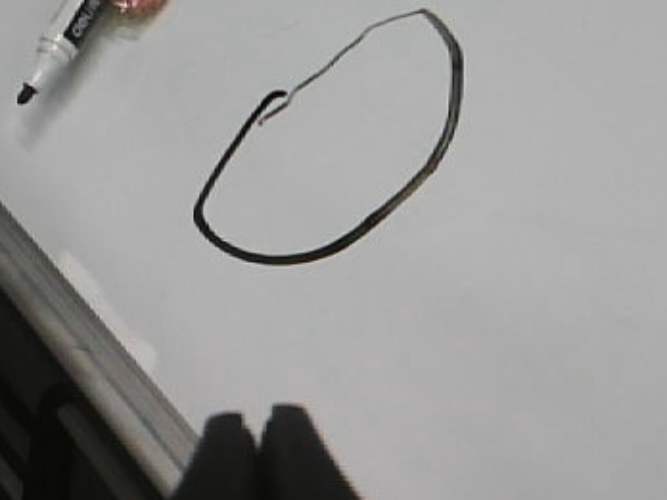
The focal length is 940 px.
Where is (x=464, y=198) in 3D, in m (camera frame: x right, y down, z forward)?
(0.043, -0.017, 0.309)

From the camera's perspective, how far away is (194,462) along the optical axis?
97 millimetres

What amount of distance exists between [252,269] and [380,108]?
0.238 feet

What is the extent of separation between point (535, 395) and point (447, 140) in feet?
0.297

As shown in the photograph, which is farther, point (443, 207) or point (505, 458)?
point (443, 207)

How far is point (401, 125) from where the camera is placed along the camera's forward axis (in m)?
0.326

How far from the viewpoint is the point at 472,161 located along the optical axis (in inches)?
12.32

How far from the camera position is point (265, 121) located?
0.343 m

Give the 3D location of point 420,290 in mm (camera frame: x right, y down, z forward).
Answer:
(28, 13, 302)

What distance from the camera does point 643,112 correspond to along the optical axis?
0.992 feet

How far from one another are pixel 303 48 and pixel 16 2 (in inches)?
5.65

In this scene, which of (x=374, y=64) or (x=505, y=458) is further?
(x=374, y=64)

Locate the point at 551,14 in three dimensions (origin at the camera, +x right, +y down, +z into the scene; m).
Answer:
(0.074, -0.080, 0.325)

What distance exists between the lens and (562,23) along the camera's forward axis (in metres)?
0.322

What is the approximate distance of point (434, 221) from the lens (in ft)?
1.014

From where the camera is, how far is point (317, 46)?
0.348 meters

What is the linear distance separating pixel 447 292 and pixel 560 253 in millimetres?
36

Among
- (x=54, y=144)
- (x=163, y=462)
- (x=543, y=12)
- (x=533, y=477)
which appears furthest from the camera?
(x=54, y=144)

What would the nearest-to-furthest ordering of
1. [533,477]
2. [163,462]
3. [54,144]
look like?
[533,477]
[163,462]
[54,144]

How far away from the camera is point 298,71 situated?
347 mm

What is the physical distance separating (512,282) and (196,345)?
106 mm

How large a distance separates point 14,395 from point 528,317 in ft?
0.931

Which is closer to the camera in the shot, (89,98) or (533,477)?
(533,477)
